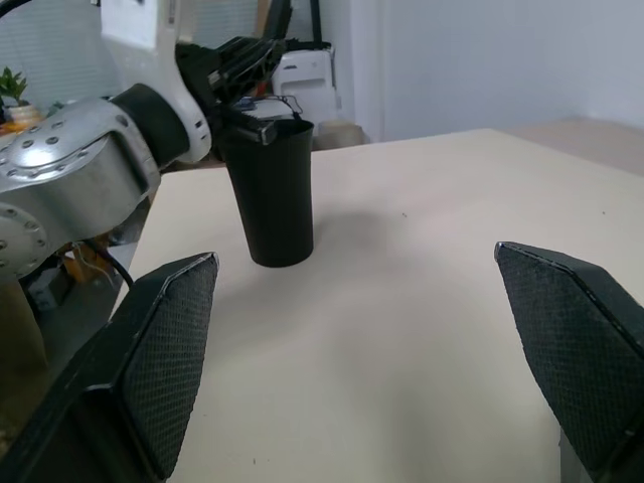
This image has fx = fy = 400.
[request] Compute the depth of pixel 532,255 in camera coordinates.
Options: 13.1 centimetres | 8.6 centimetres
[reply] 8.6 centimetres
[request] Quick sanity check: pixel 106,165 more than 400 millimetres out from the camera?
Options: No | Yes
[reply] No
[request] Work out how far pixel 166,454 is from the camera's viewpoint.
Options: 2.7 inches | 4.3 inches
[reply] 2.7 inches
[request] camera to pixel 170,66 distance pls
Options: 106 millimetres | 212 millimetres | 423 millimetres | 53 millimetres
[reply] 212 millimetres
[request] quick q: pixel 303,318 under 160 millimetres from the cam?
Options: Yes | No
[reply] No
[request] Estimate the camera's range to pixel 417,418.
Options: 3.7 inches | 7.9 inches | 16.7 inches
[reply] 7.9 inches
